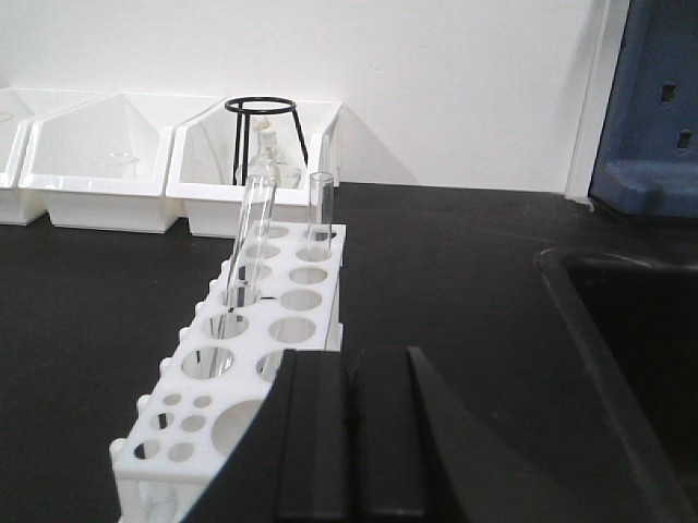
- Based on this photo, what's the distance between the test tube at x=249, y=241 and pixel x=163, y=190 in inches?
- around 11.4 in
- Estimate the camera's range to the test tube at x=249, y=241. In inches, please.
- around 12.0 in
- What's the camera's distance to the rack at x=300, y=327 in inches?
- around 10.8 in
- In this picture, how far from the camera is pixel x=335, y=496 in inches?
- around 2.8 in
- What's the camera's distance to pixel x=464, y=80 in inches?
- around 27.6 in
- Let me check the distance from pixel x=335, y=496 to the rack at x=300, y=327. In inches, please.
- around 8.0 in
- how far is it pixel x=35, y=50 to pixel x=353, y=312
In inches, please.
- around 23.8 in
- How much more remote from the camera is pixel x=488, y=101 than pixel x=50, y=397 in inches?
- around 13.6 in
